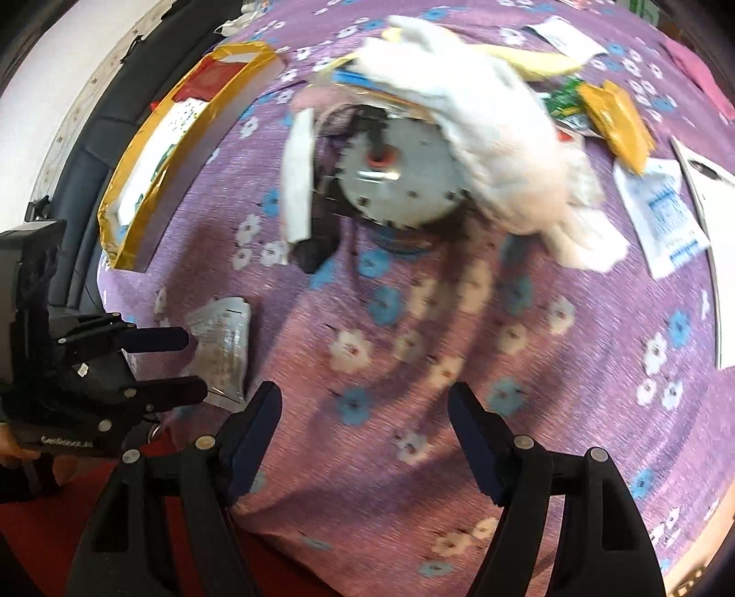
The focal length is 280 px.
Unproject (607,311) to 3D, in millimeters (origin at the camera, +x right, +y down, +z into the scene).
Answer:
(140, 0, 118)

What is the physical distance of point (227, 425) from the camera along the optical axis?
0.263 feet

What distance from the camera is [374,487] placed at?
149mm

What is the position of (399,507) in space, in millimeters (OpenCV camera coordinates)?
(21, 119, 141)

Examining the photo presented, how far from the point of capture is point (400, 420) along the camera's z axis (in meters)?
0.150

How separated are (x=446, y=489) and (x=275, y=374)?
0.413ft

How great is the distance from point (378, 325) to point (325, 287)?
0.121 ft

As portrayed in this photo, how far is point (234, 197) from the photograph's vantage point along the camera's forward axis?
0.211 metres

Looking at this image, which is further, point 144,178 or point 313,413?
point 144,178

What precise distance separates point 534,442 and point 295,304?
0.153m

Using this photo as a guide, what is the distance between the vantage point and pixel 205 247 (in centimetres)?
21.6

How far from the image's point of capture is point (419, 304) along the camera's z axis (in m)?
0.154

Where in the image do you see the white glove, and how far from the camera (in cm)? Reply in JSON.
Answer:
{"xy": [487, 138], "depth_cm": 7.2}

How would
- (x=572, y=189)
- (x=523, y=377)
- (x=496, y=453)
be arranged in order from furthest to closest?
(x=523, y=377)
(x=572, y=189)
(x=496, y=453)

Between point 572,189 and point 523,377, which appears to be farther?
point 523,377

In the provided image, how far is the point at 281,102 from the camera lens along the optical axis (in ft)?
0.691

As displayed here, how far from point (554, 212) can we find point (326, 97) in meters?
0.142

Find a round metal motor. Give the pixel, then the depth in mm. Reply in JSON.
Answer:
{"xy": [395, 179], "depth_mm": 108}

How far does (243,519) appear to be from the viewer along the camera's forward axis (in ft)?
0.544
